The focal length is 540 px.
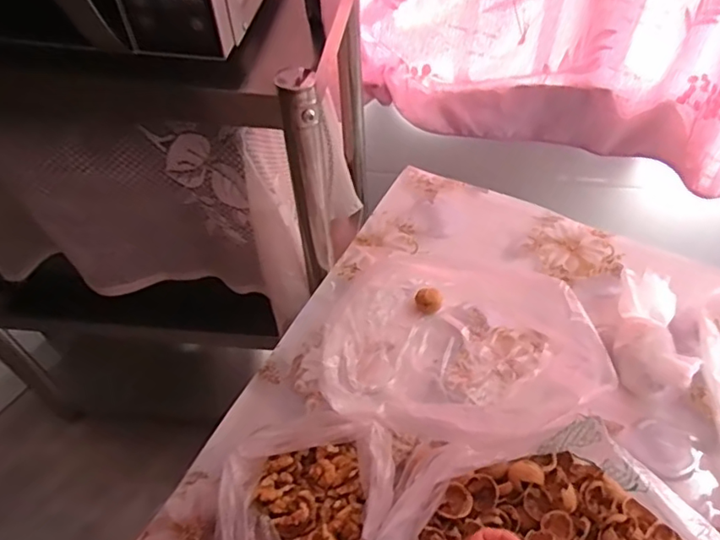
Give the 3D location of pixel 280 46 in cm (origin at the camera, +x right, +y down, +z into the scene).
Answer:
(-8.3, -24.4, 63.0)

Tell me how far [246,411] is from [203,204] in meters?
0.24

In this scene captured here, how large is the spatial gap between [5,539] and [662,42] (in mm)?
1441

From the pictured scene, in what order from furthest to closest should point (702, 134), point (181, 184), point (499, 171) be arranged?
1. point (499, 171)
2. point (702, 134)
3. point (181, 184)

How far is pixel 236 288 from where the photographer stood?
2.403 ft

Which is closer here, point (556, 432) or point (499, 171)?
point (556, 432)

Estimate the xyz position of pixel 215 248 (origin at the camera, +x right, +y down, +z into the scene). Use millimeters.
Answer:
(-167, -24, 682)

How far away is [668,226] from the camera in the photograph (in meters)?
1.40

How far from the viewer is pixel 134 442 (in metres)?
1.14

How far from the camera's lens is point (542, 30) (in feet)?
2.81

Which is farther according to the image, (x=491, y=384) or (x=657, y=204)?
(x=657, y=204)

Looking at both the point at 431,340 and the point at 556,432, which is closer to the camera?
the point at 556,432

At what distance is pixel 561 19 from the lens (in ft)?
2.78

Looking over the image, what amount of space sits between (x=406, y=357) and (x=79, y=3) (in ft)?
1.42

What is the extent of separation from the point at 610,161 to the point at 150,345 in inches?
46.46

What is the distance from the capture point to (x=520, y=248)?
714 mm

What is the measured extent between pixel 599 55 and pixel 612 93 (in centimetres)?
8.1

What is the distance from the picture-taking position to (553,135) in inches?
42.06

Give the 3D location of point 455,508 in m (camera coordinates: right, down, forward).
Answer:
(0.089, 0.221, 0.482)

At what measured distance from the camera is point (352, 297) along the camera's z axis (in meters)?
0.51

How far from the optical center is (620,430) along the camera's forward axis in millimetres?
537

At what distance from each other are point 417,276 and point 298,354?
17.0 centimetres

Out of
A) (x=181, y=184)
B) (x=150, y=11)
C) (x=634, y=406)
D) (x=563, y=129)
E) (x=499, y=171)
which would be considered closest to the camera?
(x=150, y=11)
